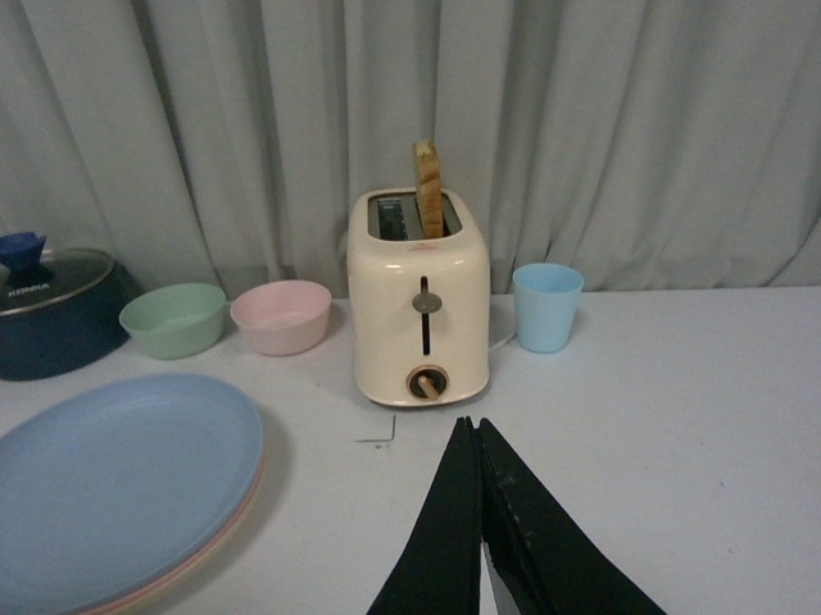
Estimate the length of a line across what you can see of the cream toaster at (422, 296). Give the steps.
True span ≈ 12.6 cm
Edge pixels: (350, 301), (488, 292)
Apparent span = sqrt((488 - 350)^2 + (301 - 292)^2) = 138 px
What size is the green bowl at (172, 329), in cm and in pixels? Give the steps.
True span ≈ 11.8 cm
Edge pixels: (119, 320), (223, 320)
Apparent span = 223 - 119 = 104 px
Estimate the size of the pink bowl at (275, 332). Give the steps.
True span ≈ 11.2 cm
Edge pixels: (232, 318), (327, 318)
Apparent span = 327 - 232 = 95 px
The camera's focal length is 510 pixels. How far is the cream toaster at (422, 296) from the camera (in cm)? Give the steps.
Depth = focal length * true span / apparent span = 510 * 12.6 / 138 = 46.6 cm
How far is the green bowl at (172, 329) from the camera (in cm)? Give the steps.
Depth = focal length * true span / apparent span = 510 * 11.8 / 104 = 57.9 cm
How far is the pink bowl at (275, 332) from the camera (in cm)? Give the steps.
Depth = focal length * true span / apparent span = 510 * 11.2 / 95 = 60.1 cm
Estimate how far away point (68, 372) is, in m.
0.589
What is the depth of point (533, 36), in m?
0.539
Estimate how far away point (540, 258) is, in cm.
67.0
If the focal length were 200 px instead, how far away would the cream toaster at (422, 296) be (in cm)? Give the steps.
Depth = focal length * true span / apparent span = 200 * 12.6 / 138 = 18.3 cm
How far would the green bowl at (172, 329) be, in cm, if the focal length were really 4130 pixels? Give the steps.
Depth = focal length * true span / apparent span = 4130 * 11.8 / 104 = 468.6 cm
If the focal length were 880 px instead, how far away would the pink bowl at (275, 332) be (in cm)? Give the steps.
Depth = focal length * true span / apparent span = 880 * 11.2 / 95 = 103.7 cm
